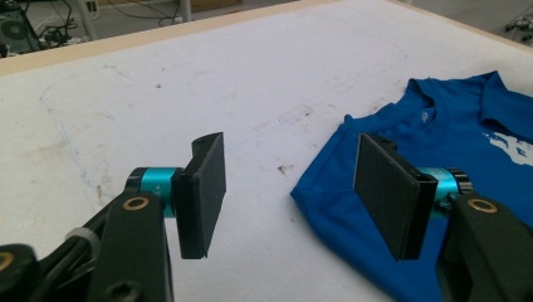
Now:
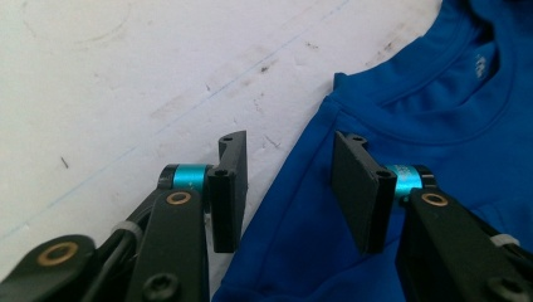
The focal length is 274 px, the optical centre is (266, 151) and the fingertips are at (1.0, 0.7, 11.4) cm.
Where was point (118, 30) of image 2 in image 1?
[233, 94]
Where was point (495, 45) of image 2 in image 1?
[434, 108]
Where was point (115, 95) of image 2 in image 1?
[233, 120]
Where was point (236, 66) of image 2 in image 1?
[293, 112]
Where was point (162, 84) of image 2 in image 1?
[257, 117]
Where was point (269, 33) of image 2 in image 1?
[309, 99]
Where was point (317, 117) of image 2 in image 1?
[336, 132]
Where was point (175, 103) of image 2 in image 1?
[263, 125]
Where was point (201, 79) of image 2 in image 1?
[276, 116]
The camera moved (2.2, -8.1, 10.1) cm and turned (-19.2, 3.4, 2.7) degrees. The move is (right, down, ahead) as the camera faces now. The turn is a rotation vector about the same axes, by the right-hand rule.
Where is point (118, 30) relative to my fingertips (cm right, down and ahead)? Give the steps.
Same point in image 1: (233, 94)
Lens distortion: small
Without the rotation = (233, 94) rotated by (19.2, -3.4, -2.7) degrees = (205, -12)
Disparity in x = 205 − 118 = 87 px
Pixels from centre = 205 − 266 = -61 px
Depth = (focal length × move right − pixels from centre × move ahead) ÷ disparity = (274 × 2.2 − (-61) × 10.1) ÷ 87 = (602.8 − (-616.1)) ÷ 87 = 1218.9 ÷ 87 = 14.0 cm
Right of the camera = (x − centre x) × depth ÷ focal length = (118 − 266) × 14.0 ÷ 274 = -7.6 cm
Down from the camera = (y − centre y) × depth ÷ focal length = (30 − 151) × 14.0 ÷ 274 = -6.2 cm
Offset = (right, down, depth) − fingertips = (-7.6, -6.2, 14.0) − (1.0, 0.7, 11.4) = (-8.6, -6.9, 2.6) cm
Between the fingers? no
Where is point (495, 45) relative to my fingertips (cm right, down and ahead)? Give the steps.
Same point in image 1: (434, 108)
Lens distortion: small
Without the rotation = (434, 108) rotated by (19.2, -3.4, -2.7) degrees = (426, 0)
Disparity in x = 426 − 495 = -69 px
Pixels from centre = 426 − 266 = 160 px
Depth = (focal length × move right − pixels from centre × move ahead) ÷ disparity = (274 × 2.2 − 160 × 10.1) ÷ (-69) = (602.8 − 1616) ÷ (-69) = -1013.2 ÷ (-69) = 14.7 cm
Right of the camera = (x − centre x) × depth ÷ focal length = (495 − 266) × 14.7 ÷ 274 = 12.3 cm
Down from the camera = (y − centre y) × depth ÷ focal length = (45 − 151) × 14.7 ÷ 274 = -5.7 cm
Offset = (right, down, depth) − fingertips = (12.3, -5.7, 14.7) − (1.0, 0.7, 11.4) = (11.3, -6.4, 3.3) cm
Between the fingers? no
